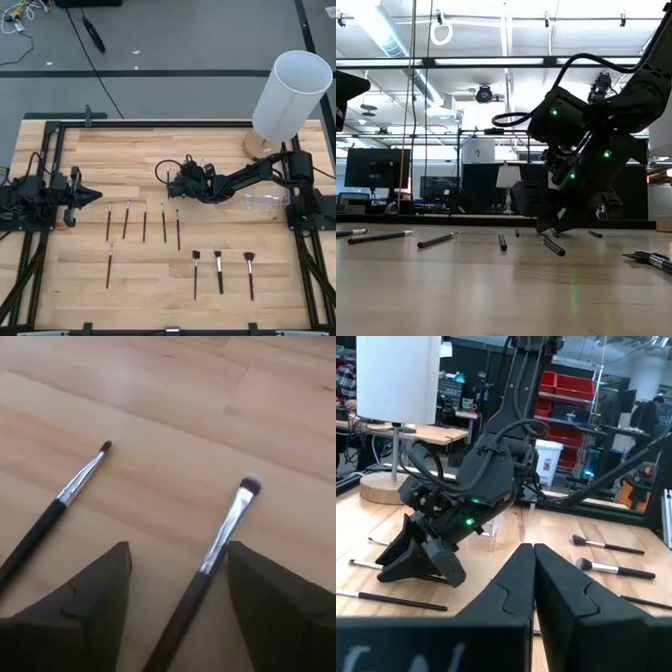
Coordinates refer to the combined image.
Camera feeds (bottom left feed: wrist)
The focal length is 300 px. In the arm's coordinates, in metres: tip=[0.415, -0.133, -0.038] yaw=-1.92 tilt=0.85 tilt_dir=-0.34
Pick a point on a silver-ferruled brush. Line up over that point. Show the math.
Silver-ferruled brush: pixel (214, 553)
Where the gripper would land: (180, 557)
Error right in the picture ≈ 0.006 m
Error up in the picture ≈ -0.008 m
Picture right, in the arm's axes = (cos(yaw), sin(yaw)) = (cos(-1.92), sin(-1.92)) = (-0.342, -0.940)
Picture up, in the arm's axes = (-sin(yaw), cos(yaw)) = (0.940, -0.342)
Move = error right × picture right + error up × picture up = 0.006 × (-0.342, -0.940) + (-0.008) × (0.940, -0.342) = (-0.010, -0.003) m
Goal = tip + move = (0.415, -0.133) + (-0.010, -0.003) = (0.405, -0.136) m
Distance to move = √((-0.010)² + (-0.003)²) = 0.010 m
Lined up already (within 0.02 m)? 0.010 < 0.02, so yes
